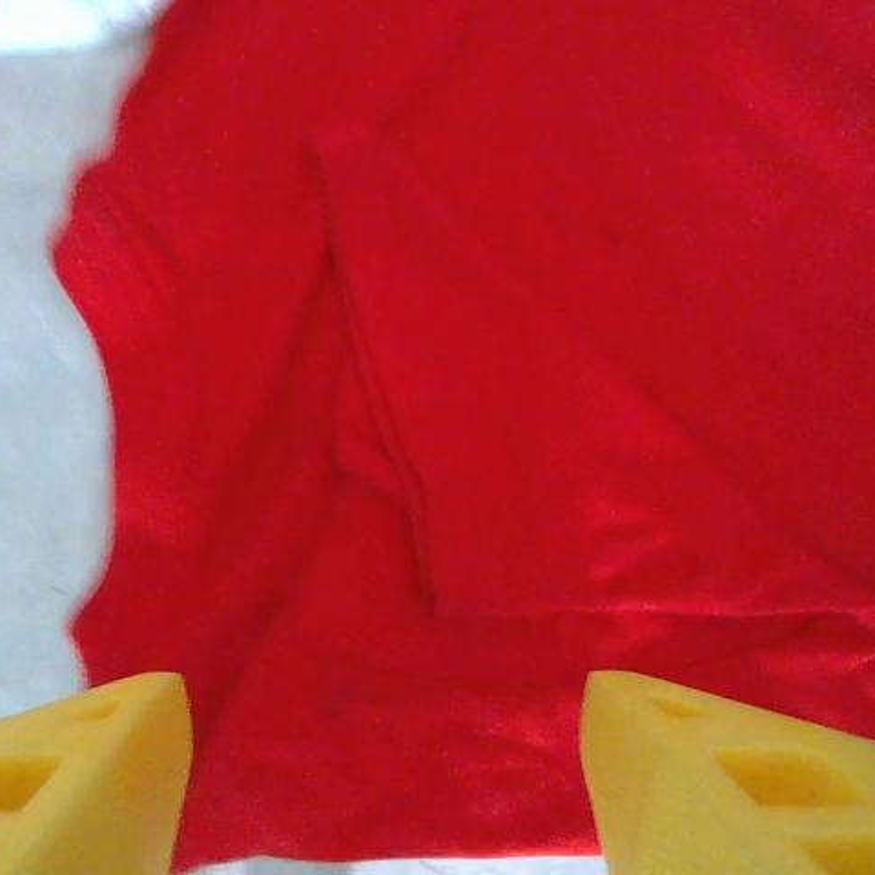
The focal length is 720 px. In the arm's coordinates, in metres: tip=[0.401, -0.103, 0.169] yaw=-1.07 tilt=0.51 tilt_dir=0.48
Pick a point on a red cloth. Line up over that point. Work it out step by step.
Red cloth: pixel (536, 329)
Going straight down, the gripper lands at: (376, 571)
Offset right in the image ≈ 0.054 m
Offset up in the image ≈ 0.081 m
Image right, in the arm's axes = (cos(yaw), sin(yaw)) = (cos(-1.07), sin(-1.07)) = (0.480, -0.877)
Image up, in the arm's axes = (-sin(yaw), cos(yaw)) = (0.877, 0.480)
Move = offset right × image right + offset up × image up = 0.054 × (0.480, -0.877) + 0.081 × (0.877, 0.480) = (0.097, -0.008) m
Target = tip + move = (0.401, -0.103) + (0.097, -0.008) = (0.498, -0.111) m
Distance to move = √(0.097² + (-0.008)²) = 0.097 m
Lined up already (within 0.02 m)? 0.097 ≥ 0.02, so no
